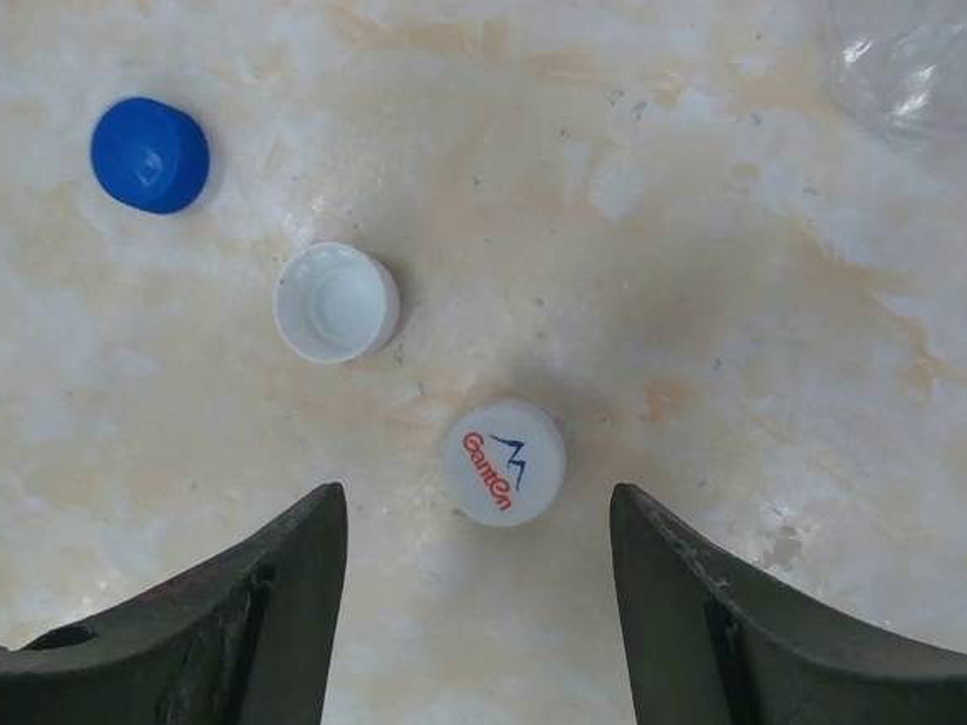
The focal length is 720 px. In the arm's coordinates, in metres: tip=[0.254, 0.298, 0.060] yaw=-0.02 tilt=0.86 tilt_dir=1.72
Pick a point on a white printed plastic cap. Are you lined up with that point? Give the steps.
White printed plastic cap: pixel (505, 462)
Where the gripper would land if lowered straight down: (506, 477)
Error right in the picture ≈ 0.000 m
Error up in the picture ≈ 0.004 m
Picture right, in the arm's axes = (cos(yaw), sin(yaw)) = (cos(-0.02), sin(-0.02)) = (1.000, -0.020)
Picture up, in the arm's axes = (-sin(yaw), cos(yaw)) = (0.020, 1.000)
Move = error right × picture right + error up × picture up = 0.000 × (1.000, -0.020) + 0.004 × (0.020, 1.000) = (0.000, 0.004) m
New position = tip + move = (0.254, 0.298) + (0.000, 0.004) = (0.254, 0.302) m
Length of the move = √(0.000² + 0.004²) = 0.004 m
Lined up (within 0.02 m)? 0.004 < 0.02, so yes
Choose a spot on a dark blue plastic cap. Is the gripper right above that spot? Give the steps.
Dark blue plastic cap: pixel (150, 155)
Where the gripper would land if lowered straight down: (506, 477)
Error right in the picture ≈ -0.097 m
Error up in the picture ≈ 0.084 m
Picture right, in the arm's axes = (cos(yaw), sin(yaw)) = (cos(-0.02), sin(-0.02)) = (1.000, -0.020)
Picture up, in the arm's axes = (-sin(yaw), cos(yaw)) = (0.020, 1.000)
Move = error right × picture right + error up × picture up = -0.097 × (1.000, -0.020) + 0.084 × (0.020, 1.000) = (-0.095, 0.086) m
New position = tip + move = (0.254, 0.298) + (-0.095, 0.086) = (0.159, 0.384) m
Length of the move = √((-0.095)² + 0.086²) = 0.128 m
Lined up (within 0.02 m)? 0.128 ≥ 0.02, so no
